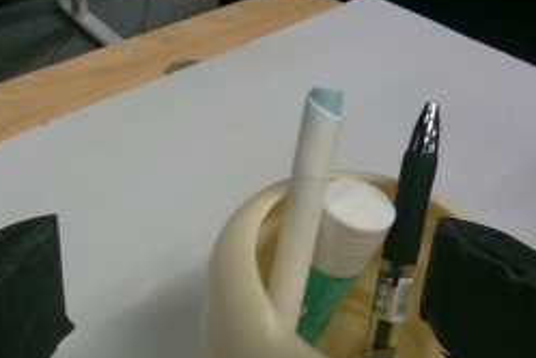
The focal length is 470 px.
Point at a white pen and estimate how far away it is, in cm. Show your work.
Position in the image: (321, 121)
Opposite edges: (288, 205), (321, 212)
Span in the image = √((321 − 288)² + (212 − 205)²) = 34 px
True span ≈ 1.1 cm
Depth = focal length × true span / span in the image = 470 × 1.1 / 34 = 15.2 cm
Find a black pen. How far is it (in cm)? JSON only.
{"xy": [420, 158], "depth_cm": 15.2}
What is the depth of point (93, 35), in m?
1.631
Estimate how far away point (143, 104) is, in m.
0.356
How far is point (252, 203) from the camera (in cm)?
16.1
